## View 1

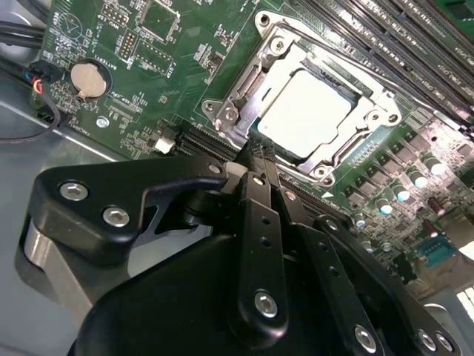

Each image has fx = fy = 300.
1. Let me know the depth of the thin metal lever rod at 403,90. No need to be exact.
6 in
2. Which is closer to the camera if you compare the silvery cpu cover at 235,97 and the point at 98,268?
the point at 98,268
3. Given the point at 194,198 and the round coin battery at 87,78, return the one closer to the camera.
the point at 194,198
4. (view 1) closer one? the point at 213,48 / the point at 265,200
the point at 265,200
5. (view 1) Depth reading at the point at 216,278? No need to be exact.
3 in
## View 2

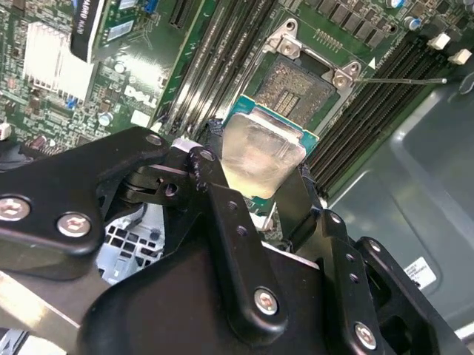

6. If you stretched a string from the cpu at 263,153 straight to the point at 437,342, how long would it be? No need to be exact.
4 in
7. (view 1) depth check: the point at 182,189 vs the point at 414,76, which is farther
the point at 414,76
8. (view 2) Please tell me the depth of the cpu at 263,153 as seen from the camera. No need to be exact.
6 in
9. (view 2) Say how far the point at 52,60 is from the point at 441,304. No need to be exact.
11 in
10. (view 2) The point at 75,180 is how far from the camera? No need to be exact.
3 in
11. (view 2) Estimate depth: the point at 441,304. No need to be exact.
6 in
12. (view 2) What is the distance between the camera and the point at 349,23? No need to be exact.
7 in
